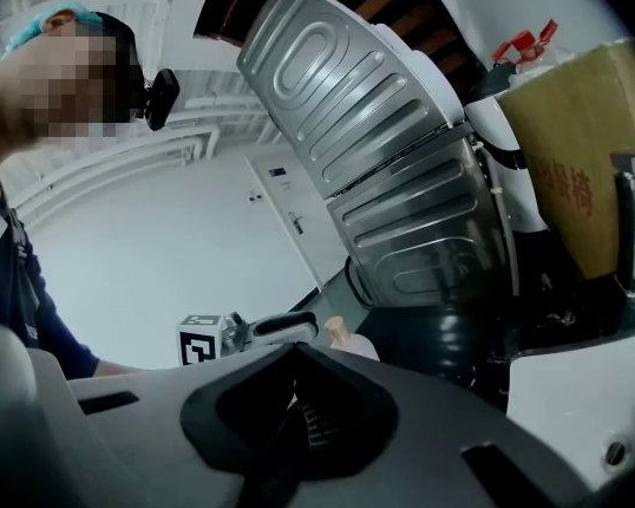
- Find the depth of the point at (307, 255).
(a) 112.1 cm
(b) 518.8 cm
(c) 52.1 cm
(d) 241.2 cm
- d
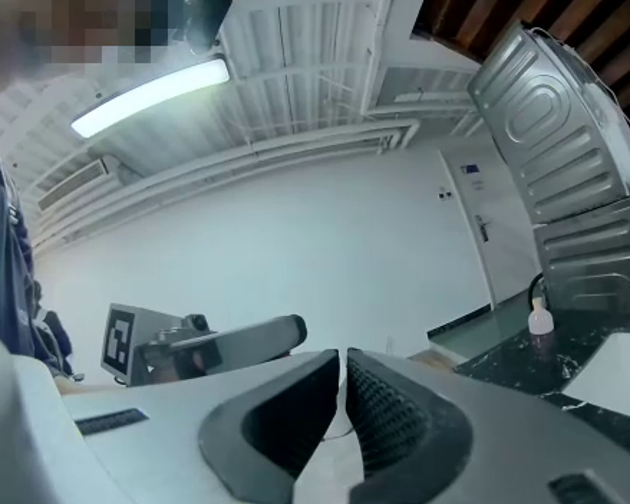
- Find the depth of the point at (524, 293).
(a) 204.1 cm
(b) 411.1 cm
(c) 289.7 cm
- a
